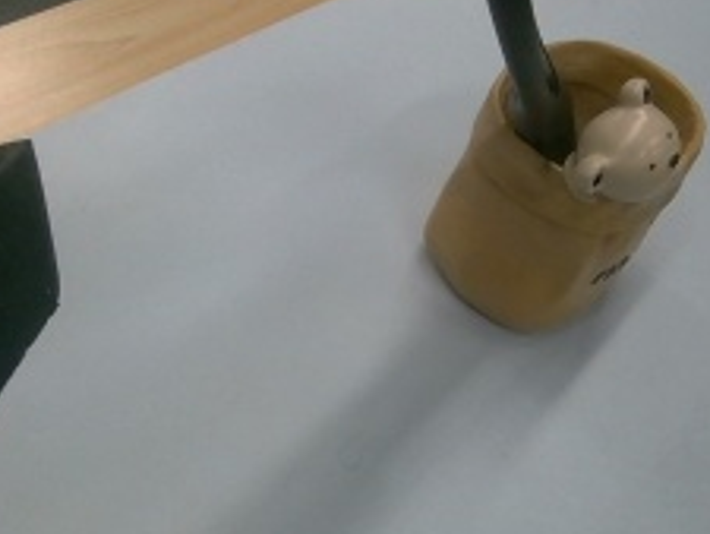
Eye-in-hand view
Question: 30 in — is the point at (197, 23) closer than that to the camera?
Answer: Yes

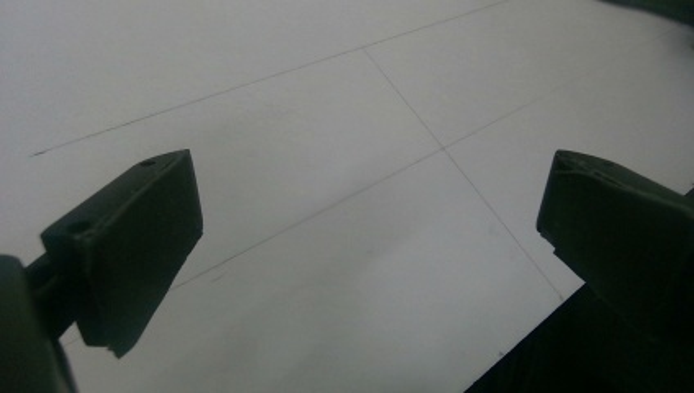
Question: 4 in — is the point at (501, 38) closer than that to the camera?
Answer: No

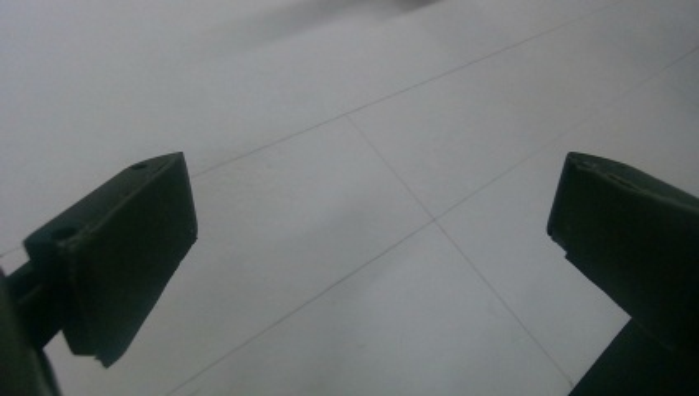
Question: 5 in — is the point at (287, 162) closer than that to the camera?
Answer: No

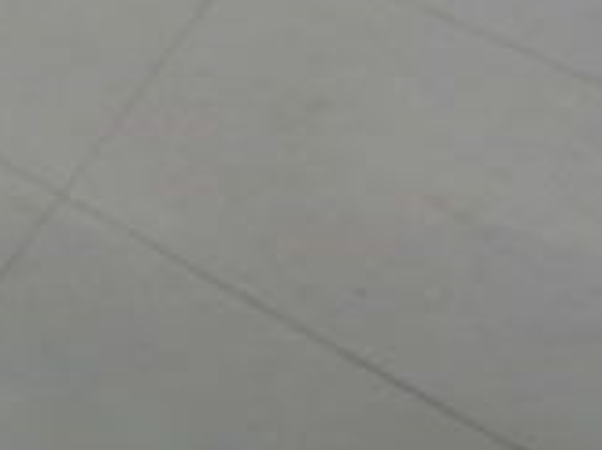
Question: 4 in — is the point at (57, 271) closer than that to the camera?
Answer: No

